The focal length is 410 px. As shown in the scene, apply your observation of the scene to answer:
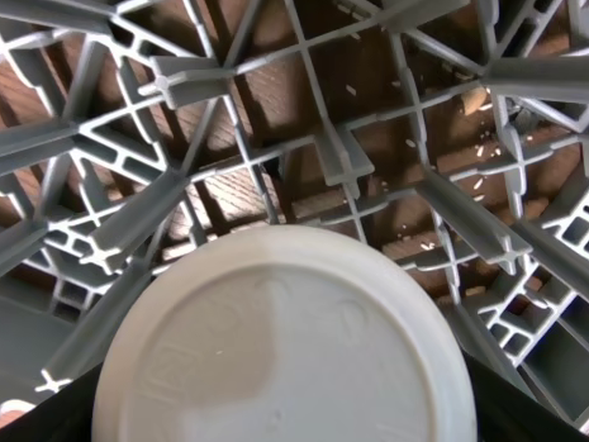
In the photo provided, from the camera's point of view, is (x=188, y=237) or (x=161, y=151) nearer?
(x=161, y=151)

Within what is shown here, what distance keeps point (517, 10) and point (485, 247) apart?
108mm

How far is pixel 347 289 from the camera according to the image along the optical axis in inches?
2.85

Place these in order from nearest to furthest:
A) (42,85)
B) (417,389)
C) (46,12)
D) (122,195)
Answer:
(417,389) < (46,12) < (42,85) < (122,195)

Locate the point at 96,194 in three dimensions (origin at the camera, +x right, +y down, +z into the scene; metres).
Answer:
(-0.092, -0.012, 0.192)

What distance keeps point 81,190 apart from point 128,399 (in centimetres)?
14.1

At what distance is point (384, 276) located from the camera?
0.07 m

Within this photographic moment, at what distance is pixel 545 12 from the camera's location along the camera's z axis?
0.539 ft

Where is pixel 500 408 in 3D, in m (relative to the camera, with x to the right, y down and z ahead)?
(0.034, 0.031, 0.067)

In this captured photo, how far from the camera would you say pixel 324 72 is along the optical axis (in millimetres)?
187

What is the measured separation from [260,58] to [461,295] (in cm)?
16.0

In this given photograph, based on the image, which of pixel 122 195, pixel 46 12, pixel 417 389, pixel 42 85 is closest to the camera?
pixel 417 389

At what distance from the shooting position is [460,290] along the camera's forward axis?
0.22 metres

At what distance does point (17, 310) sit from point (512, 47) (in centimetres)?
26.7

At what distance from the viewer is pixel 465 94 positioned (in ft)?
0.61

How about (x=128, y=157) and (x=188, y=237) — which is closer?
(x=128, y=157)

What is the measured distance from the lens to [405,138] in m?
0.20

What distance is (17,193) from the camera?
194 millimetres

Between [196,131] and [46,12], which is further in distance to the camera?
[196,131]

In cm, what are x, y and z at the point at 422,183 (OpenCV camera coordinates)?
(5.8, -1.7, 18.6)

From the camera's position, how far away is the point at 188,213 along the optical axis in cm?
19.8

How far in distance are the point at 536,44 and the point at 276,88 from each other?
0.11m

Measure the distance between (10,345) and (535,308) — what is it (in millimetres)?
266
